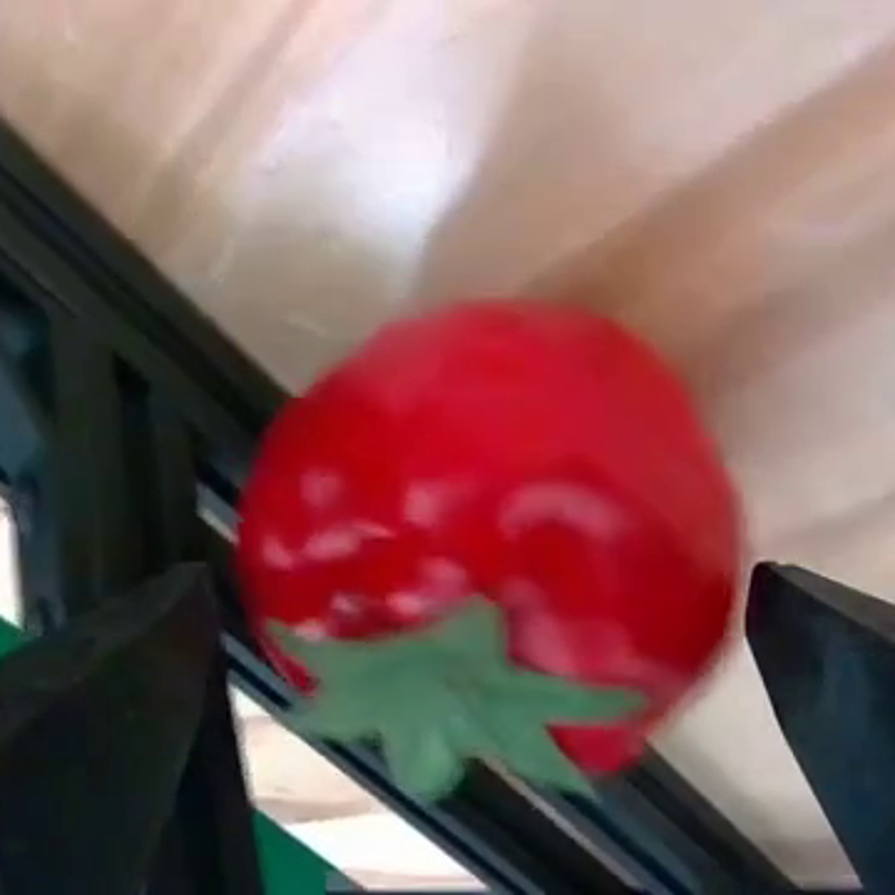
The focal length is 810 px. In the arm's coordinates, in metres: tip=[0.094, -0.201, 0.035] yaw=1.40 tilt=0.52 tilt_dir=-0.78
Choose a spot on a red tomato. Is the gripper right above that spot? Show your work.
Red tomato: at (481, 533)
Where the gripper would land: (487, 595)
Error right in the image ≈ 0.000 m
Error up in the image ≈ 0.022 m
Image right, in the arm's axes = (cos(yaw), sin(yaw)) = (cos(1.40), sin(1.40)) = (0.170, 0.985)
Image up, in the arm's axes = (-sin(yaw), cos(yaw)) = (-0.985, 0.170)
Move = error right * image right + error up * image up = 0.000 * (0.170, 0.985) + 0.022 * (-0.985, 0.170) = (-0.022, 0.004) m
Goal = tip + move = (0.094, -0.201) + (-0.022, 0.004) = (0.072, -0.197) m
Length of the move = sqrt((-0.022)^2 + 0.004^2) = 0.022 m
Lined up (within 0.02 m)? 0.022 >= 0.02, so no
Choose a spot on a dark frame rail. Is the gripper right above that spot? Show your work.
Dark frame rail: at (11, 374)
Where the gripper would land: (487, 595)
Error right in the image ≈ -0.084 m
Error up in the image ≈ 0.009 m
Image right, in the arm's axes = (cos(yaw), sin(yaw)) = (cos(1.40), sin(1.40)) = (0.170, 0.985)
Image up, in the arm's axes = (-sin(yaw), cos(yaw)) = (-0.985, 0.170)
Move = error right * image right + error up * image up = -0.084 * (0.170, 0.985) + 0.009 * (-0.985, 0.170) = (-0.023, -0.081) m
Goal = tip + move = (0.094, -0.201) + (-0.023, -0.081) = (0.071, -0.282) m
Length of the move = sqrt((-0.023)^2 + (-0.081)^2) = 0.084 m
Lined up (within 0.02 m)? 0.084 >= 0.02, so no
